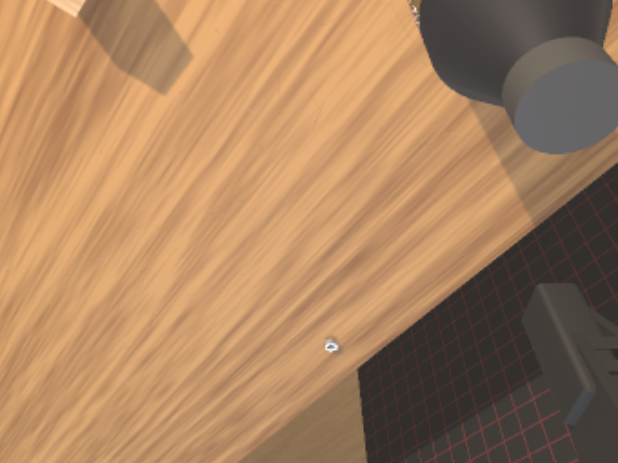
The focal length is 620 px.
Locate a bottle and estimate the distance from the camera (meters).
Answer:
(508, 2), 0.184 meters

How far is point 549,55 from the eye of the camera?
16.7 centimetres

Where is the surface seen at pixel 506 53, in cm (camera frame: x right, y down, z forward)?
(5.7, -5.2, 18.2)

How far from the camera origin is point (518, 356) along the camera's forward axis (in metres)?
0.84

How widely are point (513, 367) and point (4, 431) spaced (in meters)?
0.61

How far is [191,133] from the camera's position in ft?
1.23

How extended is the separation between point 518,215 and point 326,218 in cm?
12.9

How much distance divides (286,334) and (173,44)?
26.7 centimetres

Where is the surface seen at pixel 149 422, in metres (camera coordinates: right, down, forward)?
(-0.155, 0.184, 0.604)

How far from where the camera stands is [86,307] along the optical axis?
0.49m

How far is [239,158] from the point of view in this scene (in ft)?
1.28

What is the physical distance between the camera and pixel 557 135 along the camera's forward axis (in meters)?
0.18

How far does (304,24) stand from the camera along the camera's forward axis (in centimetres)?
32.8

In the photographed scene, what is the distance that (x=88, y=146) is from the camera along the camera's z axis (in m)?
0.38
